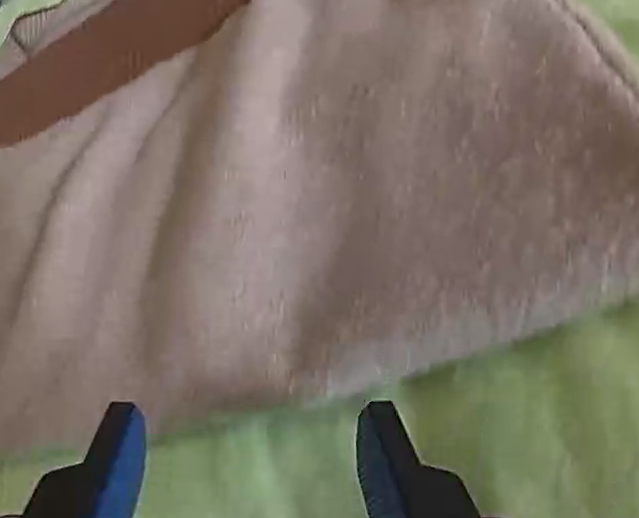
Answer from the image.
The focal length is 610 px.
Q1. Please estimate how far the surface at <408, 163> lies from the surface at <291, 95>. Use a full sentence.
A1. Measured in 3D, the distance from the surface at <408, 163> to the surface at <291, 95> is 0.058 meters.

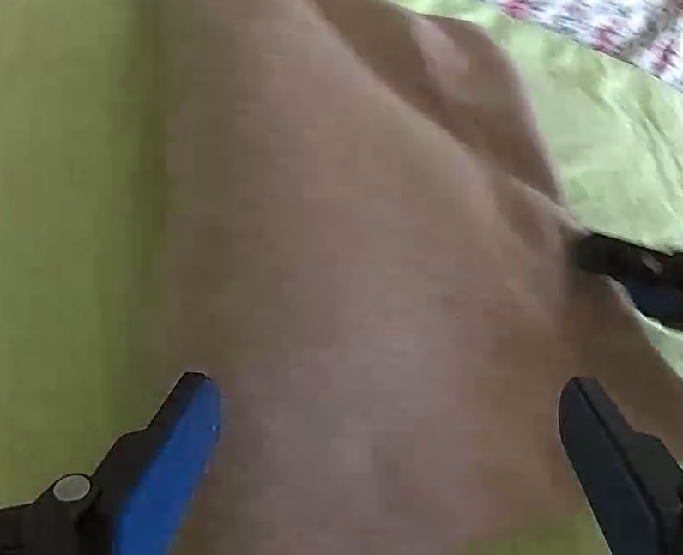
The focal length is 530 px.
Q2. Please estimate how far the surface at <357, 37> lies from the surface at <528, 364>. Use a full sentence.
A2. Measured in 3D, the distance from the surface at <357, 37> to the surface at <528, 364> is 0.185 meters.

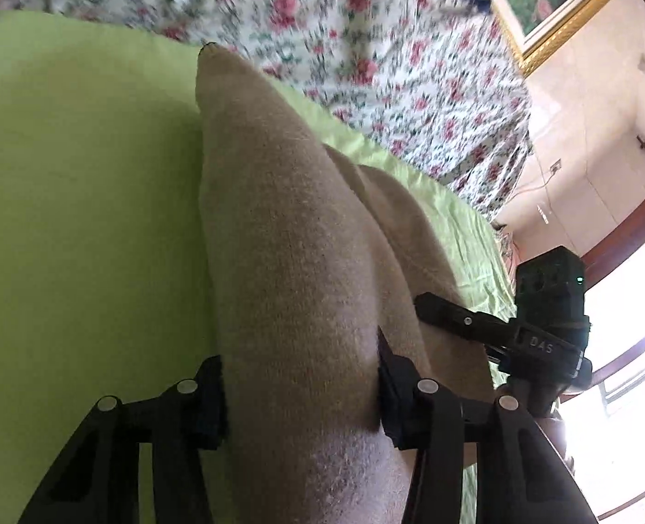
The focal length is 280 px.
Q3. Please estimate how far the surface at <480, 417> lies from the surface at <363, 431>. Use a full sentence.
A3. Measured in 3D, the distance from the surface at <480, 417> to the surface at <363, 431> is 0.039 meters.

